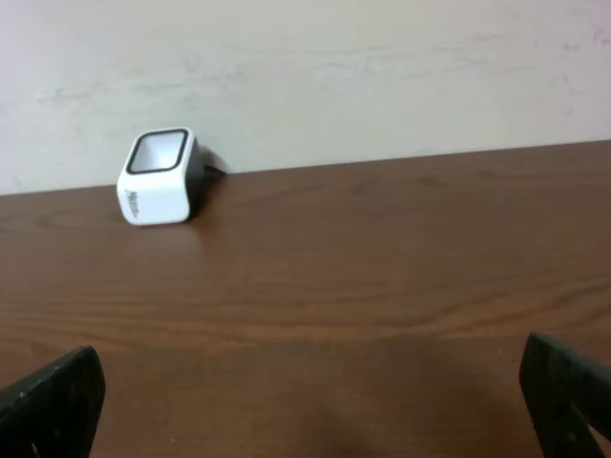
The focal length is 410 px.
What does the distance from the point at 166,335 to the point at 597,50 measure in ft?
1.865

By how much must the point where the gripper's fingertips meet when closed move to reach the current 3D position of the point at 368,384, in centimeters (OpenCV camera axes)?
(4.4, 7.2, 18.8)

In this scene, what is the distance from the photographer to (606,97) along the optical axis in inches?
20.07

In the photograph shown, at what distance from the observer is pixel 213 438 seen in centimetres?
26.5

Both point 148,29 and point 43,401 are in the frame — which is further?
point 148,29

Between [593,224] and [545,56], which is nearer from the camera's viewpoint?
[593,224]

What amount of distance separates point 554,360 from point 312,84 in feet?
1.641

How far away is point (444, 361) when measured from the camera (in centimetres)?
28.9

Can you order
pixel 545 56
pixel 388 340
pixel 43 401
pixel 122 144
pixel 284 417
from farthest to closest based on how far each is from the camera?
pixel 122 144, pixel 545 56, pixel 388 340, pixel 284 417, pixel 43 401

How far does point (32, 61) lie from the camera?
0.549 metres

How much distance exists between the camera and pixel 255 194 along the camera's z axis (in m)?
0.547

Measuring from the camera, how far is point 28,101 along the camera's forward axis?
0.579 meters

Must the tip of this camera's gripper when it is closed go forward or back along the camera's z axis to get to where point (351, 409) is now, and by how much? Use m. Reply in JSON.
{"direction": "forward", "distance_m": 0.174}

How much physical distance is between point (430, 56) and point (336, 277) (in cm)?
31.0

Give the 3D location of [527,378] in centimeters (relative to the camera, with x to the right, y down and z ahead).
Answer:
(5.0, 3.4, 9.3)

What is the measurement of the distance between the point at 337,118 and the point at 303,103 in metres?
0.050

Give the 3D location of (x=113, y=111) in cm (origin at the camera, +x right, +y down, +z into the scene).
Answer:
(-27.0, -16.6, 57.7)

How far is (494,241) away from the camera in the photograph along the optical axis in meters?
0.394

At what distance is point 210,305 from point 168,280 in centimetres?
6.7

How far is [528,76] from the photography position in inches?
19.90

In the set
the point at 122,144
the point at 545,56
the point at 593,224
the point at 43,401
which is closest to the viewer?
the point at 43,401

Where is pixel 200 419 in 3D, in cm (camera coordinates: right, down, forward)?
(-7.1, 12.8, 27.7)

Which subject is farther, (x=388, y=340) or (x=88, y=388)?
(x=388, y=340)

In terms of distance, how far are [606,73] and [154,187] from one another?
0.557 metres

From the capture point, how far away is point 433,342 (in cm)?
30.4

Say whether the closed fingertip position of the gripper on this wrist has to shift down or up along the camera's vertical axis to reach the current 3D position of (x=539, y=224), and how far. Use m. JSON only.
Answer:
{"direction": "up", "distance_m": 0.039}

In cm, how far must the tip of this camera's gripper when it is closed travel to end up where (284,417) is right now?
19.7
